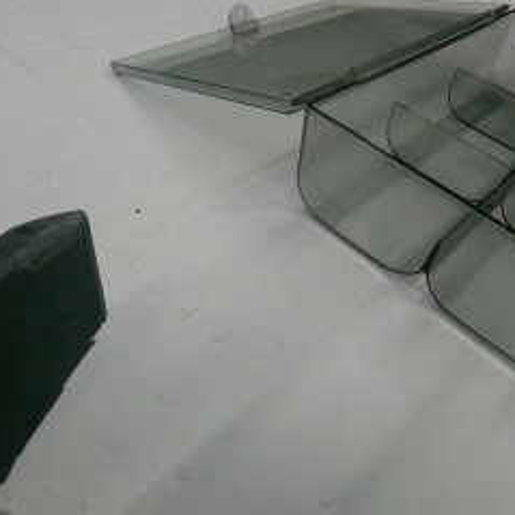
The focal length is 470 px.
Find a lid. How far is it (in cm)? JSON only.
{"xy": [274, 63], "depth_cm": 26.4}
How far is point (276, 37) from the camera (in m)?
0.286
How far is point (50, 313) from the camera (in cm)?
6.9
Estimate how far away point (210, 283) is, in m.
0.158
